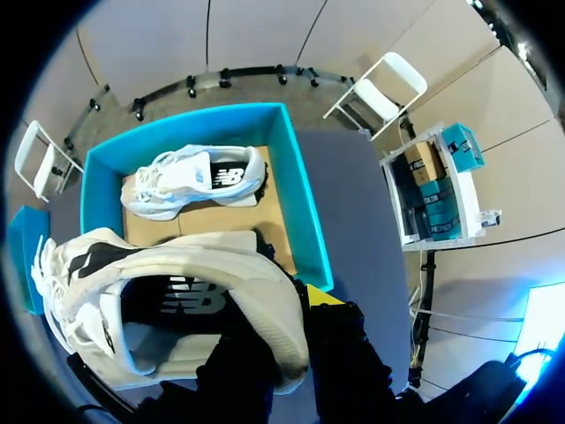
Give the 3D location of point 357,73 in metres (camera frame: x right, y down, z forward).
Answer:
(0.683, -1.583, 1.515)

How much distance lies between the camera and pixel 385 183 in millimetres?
485

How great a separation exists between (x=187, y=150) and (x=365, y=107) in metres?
1.998

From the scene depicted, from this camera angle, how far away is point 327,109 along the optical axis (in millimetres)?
1478

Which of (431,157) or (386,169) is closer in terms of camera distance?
(431,157)

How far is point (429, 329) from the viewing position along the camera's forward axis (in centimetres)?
128.4

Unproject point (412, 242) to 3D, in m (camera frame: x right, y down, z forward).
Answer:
(0.941, 0.201, 1.268)

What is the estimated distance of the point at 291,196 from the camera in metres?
0.306

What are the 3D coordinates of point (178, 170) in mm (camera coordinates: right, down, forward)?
(-179, -72, 240)

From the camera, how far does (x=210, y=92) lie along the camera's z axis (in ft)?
3.892

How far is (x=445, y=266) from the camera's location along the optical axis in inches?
50.43

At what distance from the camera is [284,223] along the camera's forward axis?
374 millimetres

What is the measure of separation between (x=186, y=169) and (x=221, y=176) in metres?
0.074

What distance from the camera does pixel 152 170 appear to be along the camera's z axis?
0.223 meters

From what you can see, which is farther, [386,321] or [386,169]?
[386,169]

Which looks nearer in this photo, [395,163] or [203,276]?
[203,276]

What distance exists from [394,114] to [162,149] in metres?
1.505

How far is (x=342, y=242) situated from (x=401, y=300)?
277 millimetres

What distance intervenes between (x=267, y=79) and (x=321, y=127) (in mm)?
706

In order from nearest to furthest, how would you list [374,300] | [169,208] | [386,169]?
[169,208] → [374,300] → [386,169]

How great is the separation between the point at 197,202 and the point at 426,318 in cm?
212.8

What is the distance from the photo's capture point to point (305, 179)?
9.96 inches

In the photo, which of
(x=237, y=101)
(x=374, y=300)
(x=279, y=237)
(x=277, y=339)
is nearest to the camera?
(x=277, y=339)
